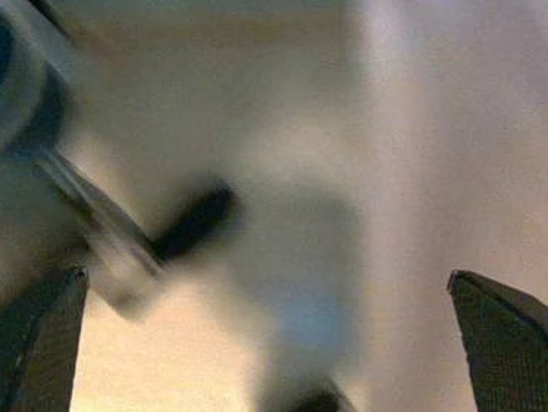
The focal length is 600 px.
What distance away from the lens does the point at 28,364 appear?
0.08 m

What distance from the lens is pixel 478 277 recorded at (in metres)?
0.11

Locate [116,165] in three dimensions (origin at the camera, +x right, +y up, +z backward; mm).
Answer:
(-219, 56, -812)

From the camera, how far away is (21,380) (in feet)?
0.25

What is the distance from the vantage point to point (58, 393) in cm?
8.7

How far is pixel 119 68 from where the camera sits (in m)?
0.84

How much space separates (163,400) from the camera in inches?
27.58

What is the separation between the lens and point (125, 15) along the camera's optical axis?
77.4 cm

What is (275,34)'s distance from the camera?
812 millimetres

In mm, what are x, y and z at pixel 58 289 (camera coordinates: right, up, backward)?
(-34, -13, -92)

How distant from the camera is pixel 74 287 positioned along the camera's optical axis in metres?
0.10

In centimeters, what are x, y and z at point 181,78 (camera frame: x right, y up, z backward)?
(-13.2, 18.0, -83.9)
